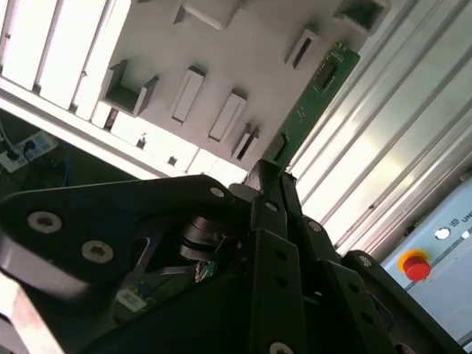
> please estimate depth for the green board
approximately 16.0 centimetres
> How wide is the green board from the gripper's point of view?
approximately 1.3 centimetres
